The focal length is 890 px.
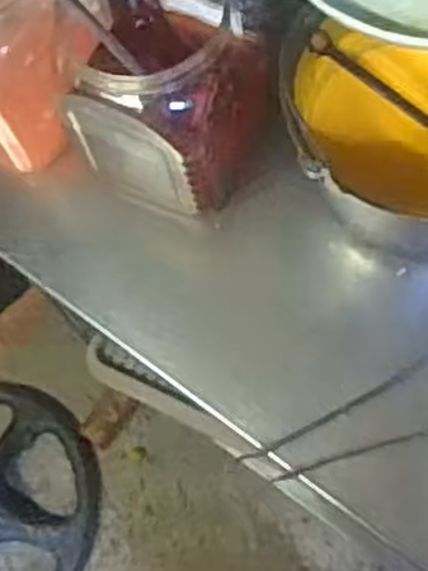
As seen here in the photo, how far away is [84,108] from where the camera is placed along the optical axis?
0.650 meters

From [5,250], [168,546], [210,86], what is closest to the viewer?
[210,86]

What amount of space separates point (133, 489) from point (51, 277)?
78.5 centimetres

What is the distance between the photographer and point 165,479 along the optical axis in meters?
1.470

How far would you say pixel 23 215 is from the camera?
75.0 centimetres

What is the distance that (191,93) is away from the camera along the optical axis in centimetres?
62.1

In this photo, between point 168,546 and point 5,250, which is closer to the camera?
point 5,250

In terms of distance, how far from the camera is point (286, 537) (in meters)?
1.417

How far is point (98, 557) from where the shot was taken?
1.429 metres

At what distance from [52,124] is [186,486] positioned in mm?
879

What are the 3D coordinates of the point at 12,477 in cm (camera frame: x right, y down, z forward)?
(-31.1, 29.7, 145.9)

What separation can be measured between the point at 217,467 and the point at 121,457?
0.157 meters

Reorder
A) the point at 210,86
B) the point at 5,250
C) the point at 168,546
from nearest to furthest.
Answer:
the point at 210,86 → the point at 5,250 → the point at 168,546

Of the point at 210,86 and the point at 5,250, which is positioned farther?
the point at 5,250

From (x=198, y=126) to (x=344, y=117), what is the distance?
14.5 centimetres

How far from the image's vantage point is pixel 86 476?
1476 millimetres

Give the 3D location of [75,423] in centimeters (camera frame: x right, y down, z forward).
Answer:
(-22.1, 22.0, 149.6)

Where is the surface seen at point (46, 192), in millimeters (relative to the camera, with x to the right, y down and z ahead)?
(-139, -79, 755)

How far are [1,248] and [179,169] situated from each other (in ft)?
0.610

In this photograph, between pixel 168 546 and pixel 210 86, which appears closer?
pixel 210 86

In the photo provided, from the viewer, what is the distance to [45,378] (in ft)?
4.954

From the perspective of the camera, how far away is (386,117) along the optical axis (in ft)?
2.264
